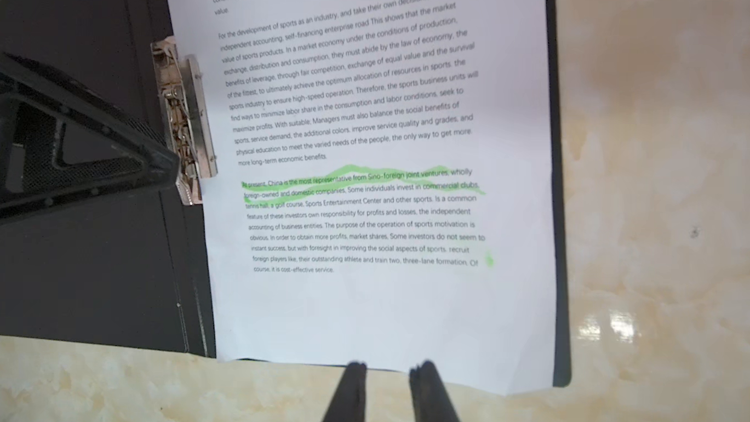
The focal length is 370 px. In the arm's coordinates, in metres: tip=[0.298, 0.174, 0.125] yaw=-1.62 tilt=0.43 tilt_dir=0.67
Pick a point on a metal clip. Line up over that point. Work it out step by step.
Metal clip: pixel (188, 138)
Where the gripper would land: (444, 239)
Error right in the picture: about -0.166 m
Error up in the picture: about 0.049 m
Picture right, in the arm's axes = (cos(yaw), sin(yaw)) = (cos(-1.62), sin(-1.62)) = (-0.049, -0.999)
Picture up, in the arm's axes = (-sin(yaw), cos(yaw)) = (0.999, -0.049)
Move = error right * picture right + error up * picture up = -0.166 * (-0.049, -0.999) + 0.049 * (0.999, -0.049) = (0.057, 0.163) m
Target = tip + move = (0.298, 0.174) + (0.057, 0.163) = (0.355, 0.337) m
Length of the move = sqrt(0.057^2 + 0.163^2) = 0.173 m
Lined up to begin with (within 0.02 m)? 0.173 >= 0.02, so no
